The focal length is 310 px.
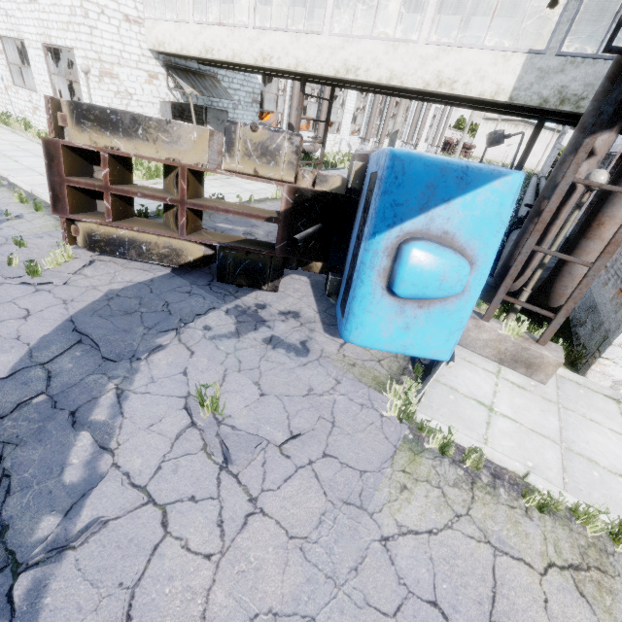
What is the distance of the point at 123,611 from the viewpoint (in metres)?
2.45

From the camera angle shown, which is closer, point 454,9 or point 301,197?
point 301,197

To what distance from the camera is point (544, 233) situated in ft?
19.0

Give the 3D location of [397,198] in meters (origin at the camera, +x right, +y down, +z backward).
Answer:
(1.10, -1.43, -3.95)

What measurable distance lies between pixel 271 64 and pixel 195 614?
14353mm

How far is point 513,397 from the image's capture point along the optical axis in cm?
534

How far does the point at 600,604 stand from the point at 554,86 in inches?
393

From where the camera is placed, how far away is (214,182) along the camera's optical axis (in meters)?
14.1

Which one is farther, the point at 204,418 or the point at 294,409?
the point at 294,409

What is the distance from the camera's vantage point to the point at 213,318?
18.9 feet

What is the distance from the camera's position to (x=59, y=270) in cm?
621

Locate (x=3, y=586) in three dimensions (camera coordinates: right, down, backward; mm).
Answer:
(-2430, 2177, -2457)

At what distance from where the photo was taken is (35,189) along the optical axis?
9680 mm

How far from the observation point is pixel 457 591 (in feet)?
9.60

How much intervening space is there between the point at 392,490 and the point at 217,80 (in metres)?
21.0

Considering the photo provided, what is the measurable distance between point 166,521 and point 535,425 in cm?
526

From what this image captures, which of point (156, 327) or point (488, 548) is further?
point (156, 327)

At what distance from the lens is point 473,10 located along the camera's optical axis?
10.4 metres

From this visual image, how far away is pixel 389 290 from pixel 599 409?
455 centimetres

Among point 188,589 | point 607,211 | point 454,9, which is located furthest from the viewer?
point 454,9

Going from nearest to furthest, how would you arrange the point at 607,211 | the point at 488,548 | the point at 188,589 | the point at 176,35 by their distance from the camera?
the point at 188,589 < the point at 488,548 < the point at 607,211 < the point at 176,35

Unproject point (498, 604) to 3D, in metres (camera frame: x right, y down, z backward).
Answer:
(1.74, 2.73, -2.89)

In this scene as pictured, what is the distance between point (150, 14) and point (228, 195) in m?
9.31
